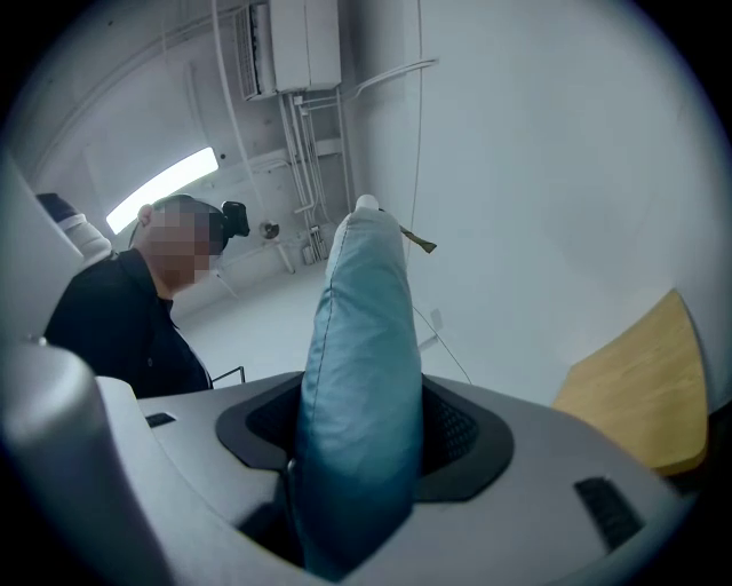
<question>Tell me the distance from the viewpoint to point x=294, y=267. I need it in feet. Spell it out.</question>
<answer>seven feet</answer>
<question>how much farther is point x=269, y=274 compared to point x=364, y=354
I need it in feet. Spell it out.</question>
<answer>seven feet</answer>
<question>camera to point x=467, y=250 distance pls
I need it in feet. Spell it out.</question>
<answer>three feet</answer>
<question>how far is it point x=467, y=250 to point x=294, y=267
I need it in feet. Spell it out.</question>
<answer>six feet</answer>
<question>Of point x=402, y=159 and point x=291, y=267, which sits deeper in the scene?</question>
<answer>point x=291, y=267</answer>
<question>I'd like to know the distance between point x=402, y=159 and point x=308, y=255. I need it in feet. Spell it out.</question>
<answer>five feet</answer>
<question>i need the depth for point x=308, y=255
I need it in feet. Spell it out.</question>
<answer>seven feet</answer>
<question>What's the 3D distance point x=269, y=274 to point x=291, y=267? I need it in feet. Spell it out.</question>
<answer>one foot</answer>
